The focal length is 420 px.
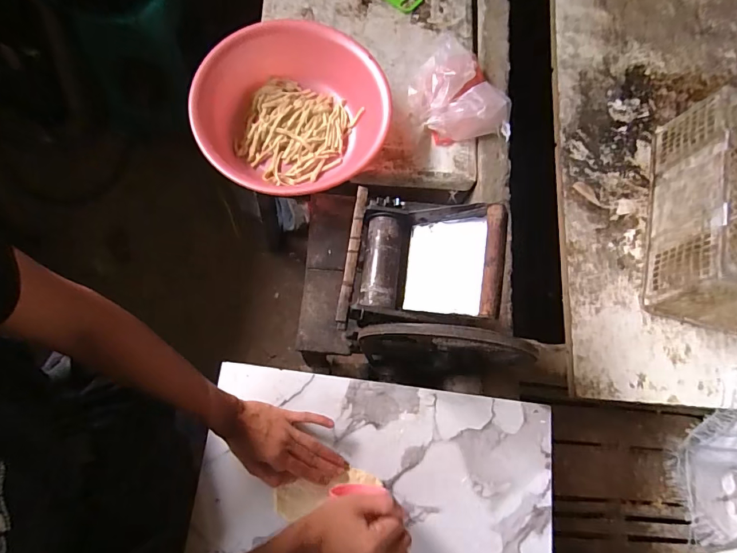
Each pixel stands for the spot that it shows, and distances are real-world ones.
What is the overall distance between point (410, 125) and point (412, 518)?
2.790 ft

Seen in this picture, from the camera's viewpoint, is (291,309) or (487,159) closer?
(487,159)

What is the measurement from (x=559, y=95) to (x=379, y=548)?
1084mm

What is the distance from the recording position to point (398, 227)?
69.3 centimetres

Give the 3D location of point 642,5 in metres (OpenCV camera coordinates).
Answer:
(0.704, -0.696, 1.210)

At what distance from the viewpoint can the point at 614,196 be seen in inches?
40.55

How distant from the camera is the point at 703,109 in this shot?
0.968m

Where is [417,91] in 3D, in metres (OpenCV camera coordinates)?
(0.112, -0.437, 1.063)

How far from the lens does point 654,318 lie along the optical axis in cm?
94.6

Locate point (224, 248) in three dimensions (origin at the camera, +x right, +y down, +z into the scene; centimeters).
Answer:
(-58.4, -10.8, 167.6)

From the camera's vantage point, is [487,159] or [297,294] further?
[297,294]

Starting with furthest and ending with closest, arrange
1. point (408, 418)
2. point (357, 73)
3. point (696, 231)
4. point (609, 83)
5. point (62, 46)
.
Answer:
point (62, 46) > point (609, 83) > point (357, 73) > point (696, 231) > point (408, 418)

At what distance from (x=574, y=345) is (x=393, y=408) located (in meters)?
0.484

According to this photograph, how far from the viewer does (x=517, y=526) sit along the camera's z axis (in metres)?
0.584

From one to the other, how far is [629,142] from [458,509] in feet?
3.093

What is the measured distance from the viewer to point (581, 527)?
3.173ft

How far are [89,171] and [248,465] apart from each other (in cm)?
152.7

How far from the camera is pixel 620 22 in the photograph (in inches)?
46.44

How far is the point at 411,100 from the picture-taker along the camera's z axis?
41.92 inches

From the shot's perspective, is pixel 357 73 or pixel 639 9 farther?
pixel 639 9

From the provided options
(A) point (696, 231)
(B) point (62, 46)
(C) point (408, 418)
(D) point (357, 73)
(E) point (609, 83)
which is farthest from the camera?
(B) point (62, 46)

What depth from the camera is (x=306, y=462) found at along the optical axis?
548mm

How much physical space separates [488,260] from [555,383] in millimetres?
589
